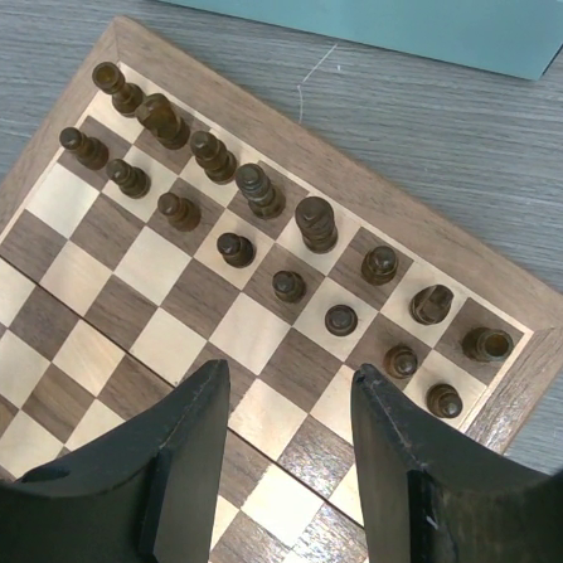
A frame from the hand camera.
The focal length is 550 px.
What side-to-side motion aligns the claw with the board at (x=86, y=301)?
From here, 4 inches left.
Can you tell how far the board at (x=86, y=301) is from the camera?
11 inches.
